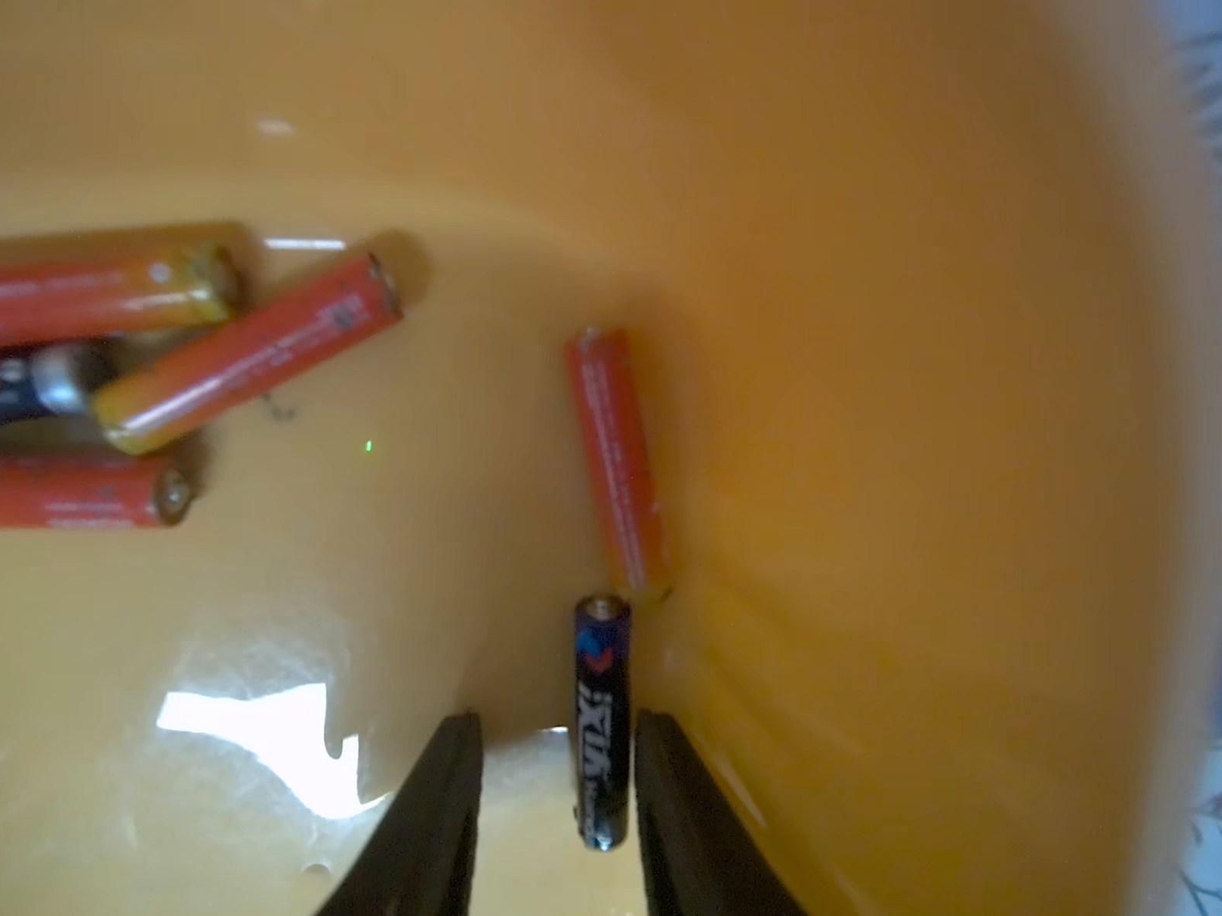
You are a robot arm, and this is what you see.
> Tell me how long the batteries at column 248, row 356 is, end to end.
0.045 m
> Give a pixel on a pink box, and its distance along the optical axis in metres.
not in frame
